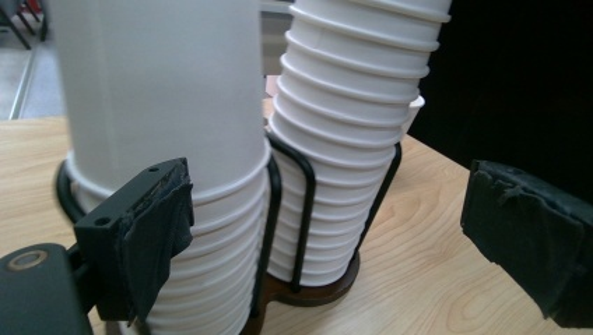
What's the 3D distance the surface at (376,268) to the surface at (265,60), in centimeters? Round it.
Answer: About 171 centimeters apart.
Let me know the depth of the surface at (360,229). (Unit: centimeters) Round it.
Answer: Approximately 23 centimeters.
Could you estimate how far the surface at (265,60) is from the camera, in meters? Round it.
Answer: 1.80 meters.
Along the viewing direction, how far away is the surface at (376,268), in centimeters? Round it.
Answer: Roughly 28 centimeters.
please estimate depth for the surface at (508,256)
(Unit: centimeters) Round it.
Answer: Approximately 8 centimeters.
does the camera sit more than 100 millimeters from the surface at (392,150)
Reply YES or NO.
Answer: YES.
